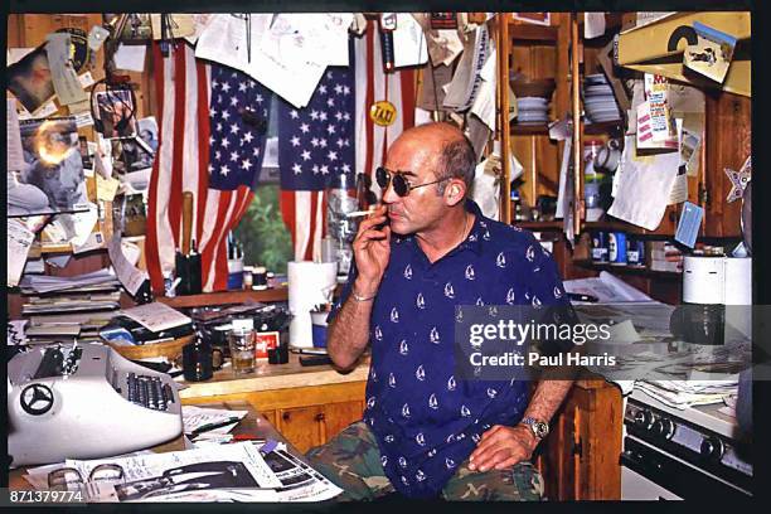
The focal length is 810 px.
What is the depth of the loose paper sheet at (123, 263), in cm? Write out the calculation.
Edges: (108, 242), (141, 289)
Physical span parallel to the image plane ≈ 22.2 cm
Span in the image = √((141 - 108)² + (289 - 242)²) = 57 px
Distance from the camera = focal length · physical span / span in the image = 810 · 22.2 / 57 = 315.5 cm
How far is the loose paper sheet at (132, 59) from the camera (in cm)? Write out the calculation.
Edges: (113, 57), (145, 57)
Physical span parallel to the image plane ≈ 12.6 cm
Span in the image = 145 - 113 = 32 px
Distance from the camera = focal length · physical span / span in the image = 810 · 12.6 / 32 = 318.9 cm
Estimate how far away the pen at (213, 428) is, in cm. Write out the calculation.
Edges: (186, 434), (241, 420)
Physical span parallel to the image plane ≈ 14.5 cm
Span in the image = √((241 - 186)² + (434 - 420)²) = 57 px
Distance from the camera = focal length · physical span / span in the image = 810 · 14.5 / 57 = 206.1 cm
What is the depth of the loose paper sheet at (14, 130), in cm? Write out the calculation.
Edges: (15, 100), (16, 172)
Physical span parallel to the image plane ≈ 26.4 cm
Span in the image = √((16 - 15)² + (172 - 100)²) = 72 px
Distance from the camera = focal length · physical span / span in the image = 810 · 26.4 / 72 = 297.0 cm
